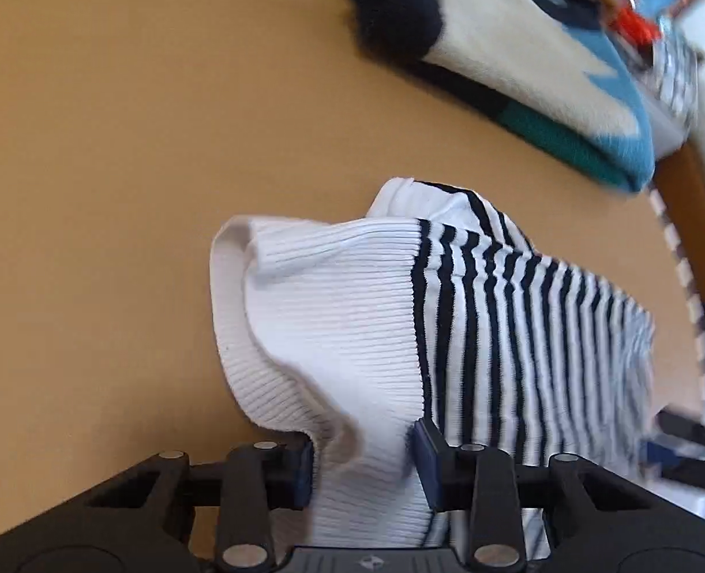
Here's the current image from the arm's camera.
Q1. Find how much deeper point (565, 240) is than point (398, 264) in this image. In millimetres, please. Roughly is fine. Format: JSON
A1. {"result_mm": 91}

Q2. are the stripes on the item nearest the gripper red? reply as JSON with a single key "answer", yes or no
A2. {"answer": "no"}

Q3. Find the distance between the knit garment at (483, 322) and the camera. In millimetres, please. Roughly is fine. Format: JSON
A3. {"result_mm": 194}

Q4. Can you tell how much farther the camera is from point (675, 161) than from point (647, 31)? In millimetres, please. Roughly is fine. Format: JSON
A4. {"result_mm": 323}

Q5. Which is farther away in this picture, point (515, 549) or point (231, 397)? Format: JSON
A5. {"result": "point (231, 397)"}

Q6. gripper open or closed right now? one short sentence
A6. The gripper is open.

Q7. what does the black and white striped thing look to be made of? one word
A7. Fabric

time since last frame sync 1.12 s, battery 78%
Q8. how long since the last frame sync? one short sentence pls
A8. The last frame sync was 1.12 s ago.

